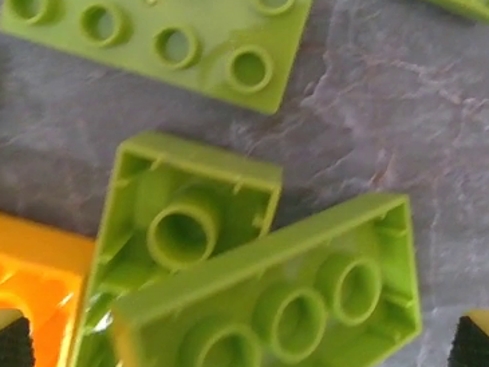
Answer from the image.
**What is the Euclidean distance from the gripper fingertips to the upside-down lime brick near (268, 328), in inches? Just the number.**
0.2

